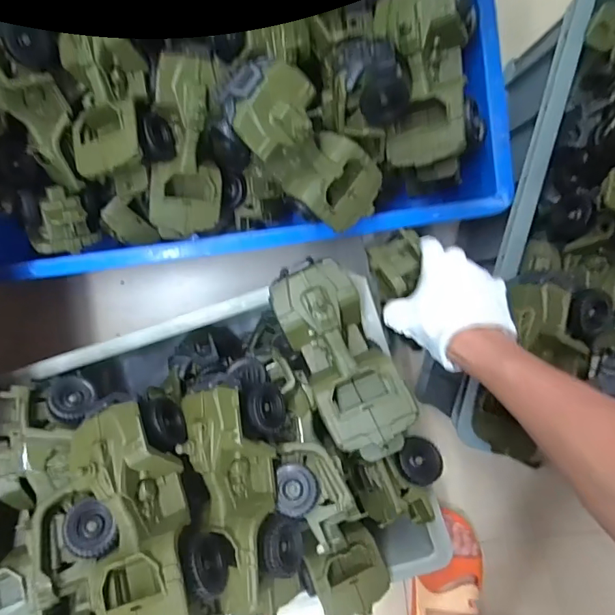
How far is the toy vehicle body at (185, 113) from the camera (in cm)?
48.3
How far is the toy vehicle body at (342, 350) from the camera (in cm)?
43.2
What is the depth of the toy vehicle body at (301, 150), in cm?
44.4
